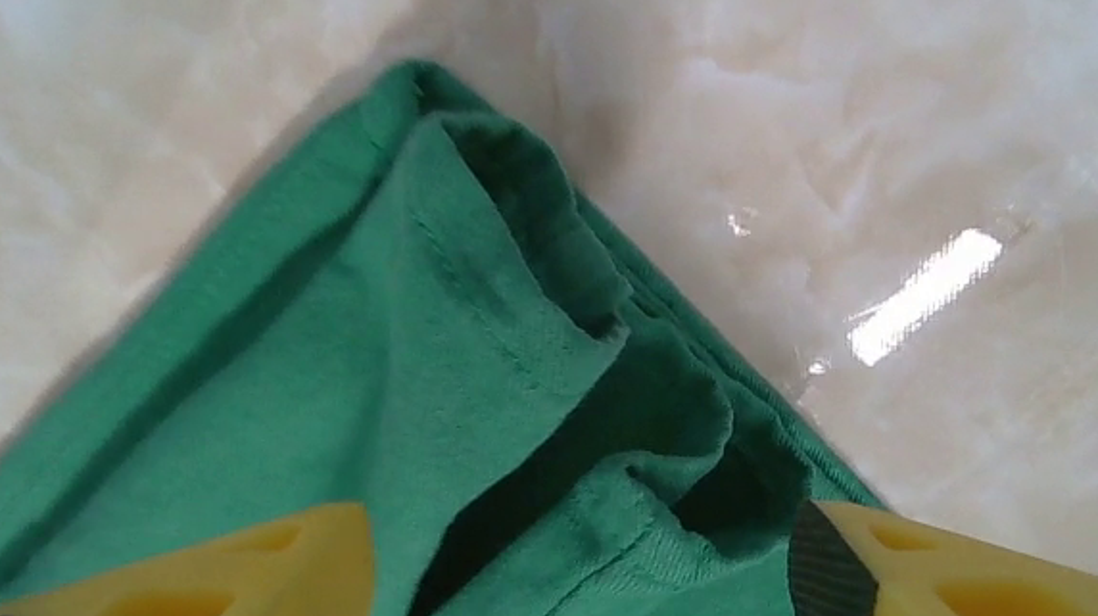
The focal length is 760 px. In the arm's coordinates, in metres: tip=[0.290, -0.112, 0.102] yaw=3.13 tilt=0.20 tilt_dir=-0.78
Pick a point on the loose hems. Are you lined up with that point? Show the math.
Loose hems: pixel (601, 361)
Spot straight below the gripper: (634, 304)
Error right in the picture ≈ -0.003 m
Error up in the picture ≈ 0.006 m, ignoring height (the point only appears below the landing spot because of the viewpoint)
Picture right, in the arm's axes = (cos(yaw), sin(yaw)) = (cos(3.13), sin(3.13)) = (-1.000, 0.012)
Picture up, in the arm's axes = (-sin(yaw), cos(yaw)) = (-0.012, -1.000)
Move = error right × picture right + error up × picture up = -0.003 × (-1.000, 0.012) + 0.006 × (-0.012, -1.000) = (0.003, -0.006) m
New position = tip + move = (0.290, -0.112) + (0.003, -0.006) = (0.293, -0.118) m
Length of the move = √(0.003² + (-0.006)²) = 0.007 m
Lined up (within 0.02 m)? 0.007 < 0.02, so yes
